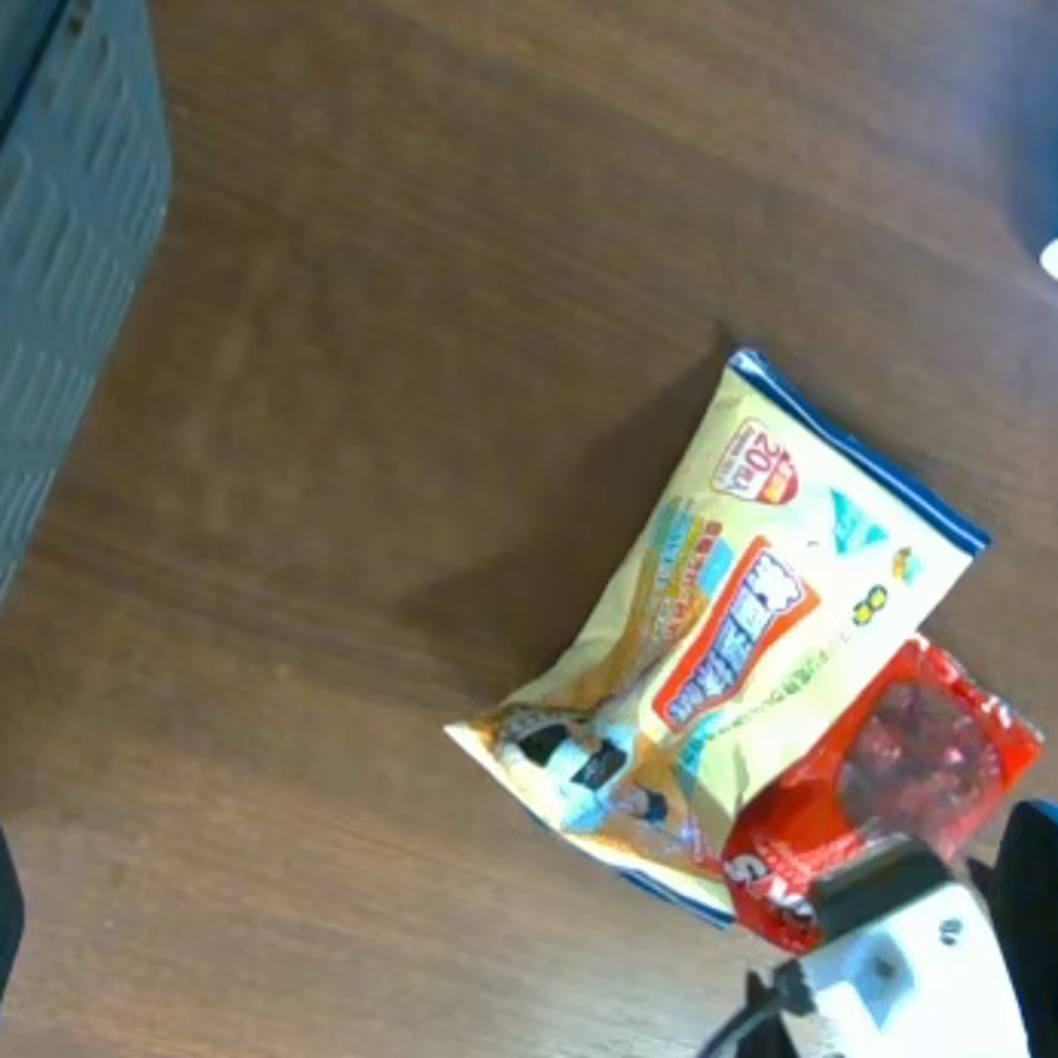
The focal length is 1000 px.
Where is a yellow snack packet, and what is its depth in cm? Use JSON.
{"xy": [799, 554], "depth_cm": 41.6}
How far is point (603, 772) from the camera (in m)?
0.390
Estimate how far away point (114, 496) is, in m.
0.410
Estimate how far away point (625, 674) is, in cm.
42.0
